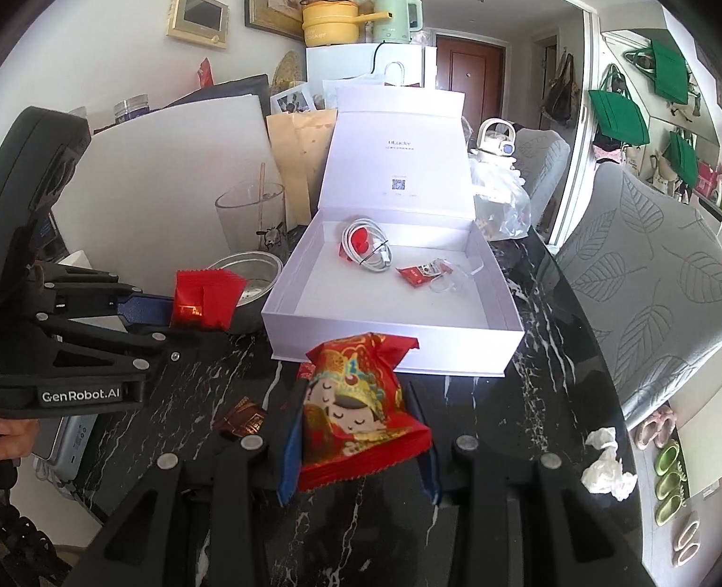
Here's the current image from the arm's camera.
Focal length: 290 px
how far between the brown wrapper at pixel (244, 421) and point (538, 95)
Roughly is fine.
354 cm

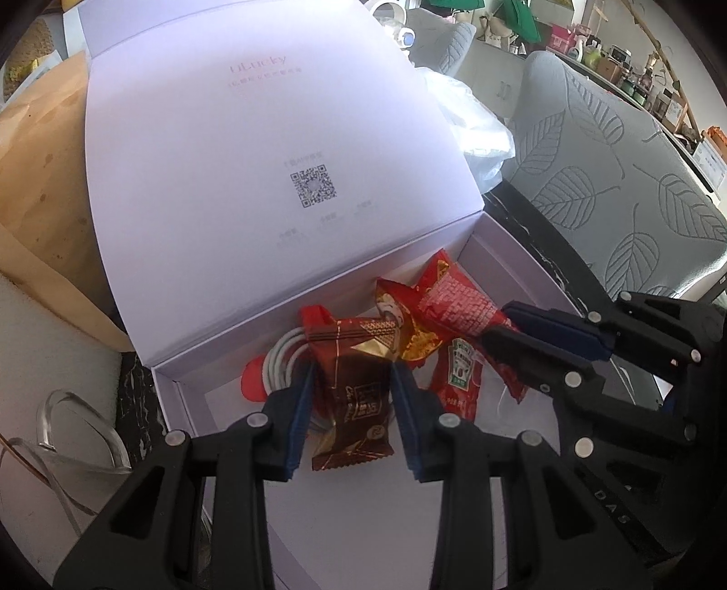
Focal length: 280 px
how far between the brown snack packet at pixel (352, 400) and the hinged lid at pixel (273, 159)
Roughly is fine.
11 cm

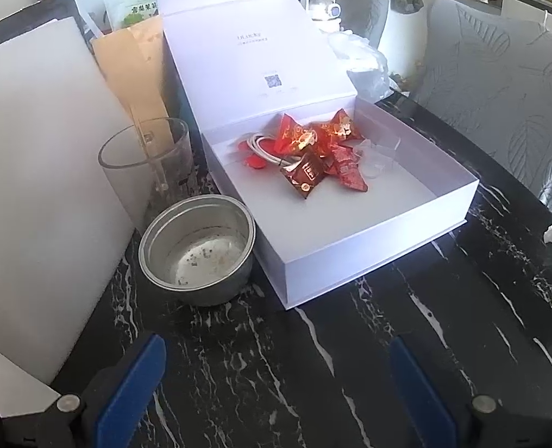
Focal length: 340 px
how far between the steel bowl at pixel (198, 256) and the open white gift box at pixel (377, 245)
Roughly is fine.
17 cm

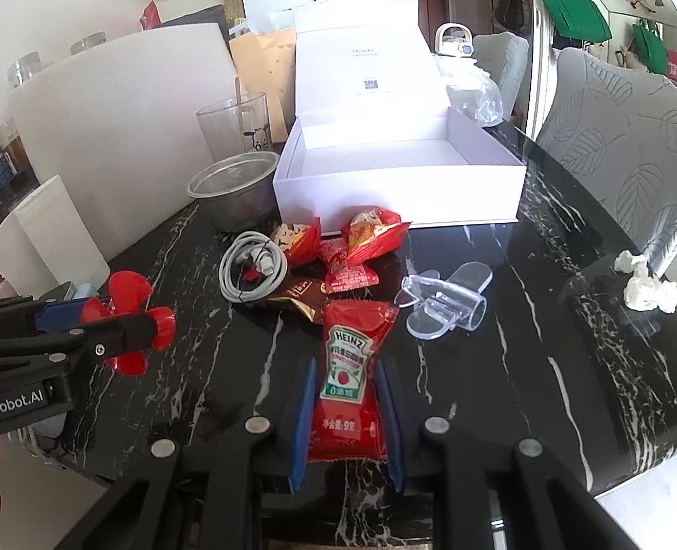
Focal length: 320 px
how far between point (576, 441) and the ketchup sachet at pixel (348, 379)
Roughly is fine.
14 cm

